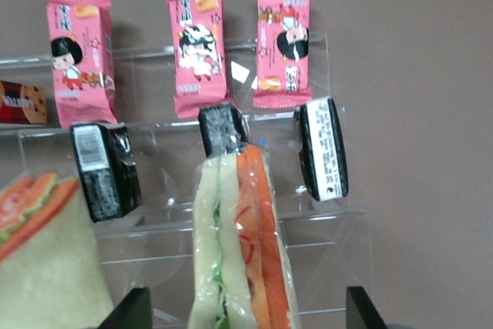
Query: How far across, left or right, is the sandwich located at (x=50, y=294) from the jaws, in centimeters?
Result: left 11.2
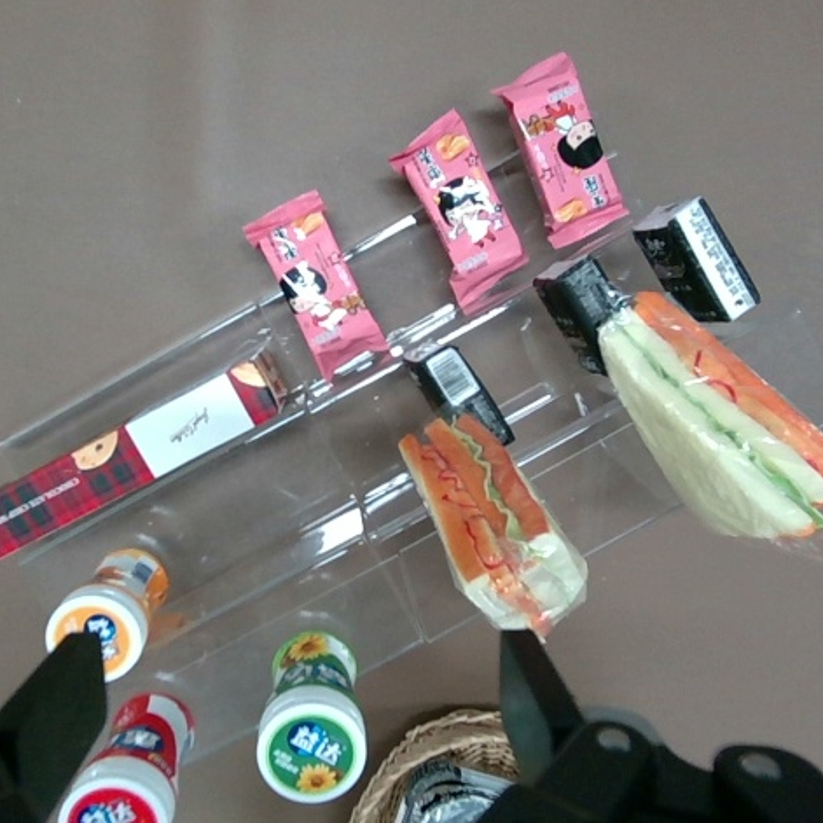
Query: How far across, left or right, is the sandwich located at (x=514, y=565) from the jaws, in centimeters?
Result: right 8.3
